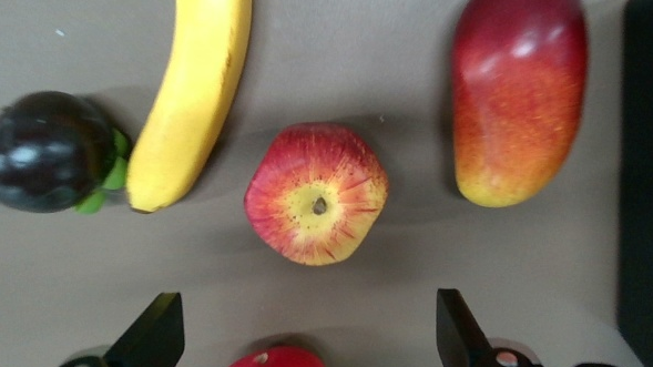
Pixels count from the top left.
Shift the hand to face the small dark purple fruit: how much over and up or down?
(1) left by 12.8 centimeters, down by 5.2 centimeters
(2) right by 12.8 centimeters, up by 5.2 centimeters
(3) left by 12.8 centimeters, up by 5.2 centimeters
(4) right by 12.8 centimeters, down by 5.2 centimeters
(3)
Estimate the straight-line distance from the gripper tips to the apple.
(1) 9.4 centimeters
(2) 4.6 centimeters
(3) 39.4 centimeters
(4) 19.2 centimeters
(2)
Still short of the red-and-yellow mango after the jaws advance 5 centimeters straight ahead?
(1) No
(2) Yes
(1)
If the gripper were to line up with the red-and-yellow mango, would it shift left or right?
(1) left
(2) right
(2)
Which horizontal and vertical shift centers the end effector on the banana?
(1) right by 5.9 centimeters, down by 10.8 centimeters
(2) left by 5.9 centimeters, down by 10.8 centimeters
(3) left by 5.9 centimeters, up by 10.8 centimeters
(4) right by 5.9 centimeters, up by 10.8 centimeters
(3)
wrist camera: gripper needs up or down to point at the red-and-yellow mango?
(1) up
(2) down
(1)
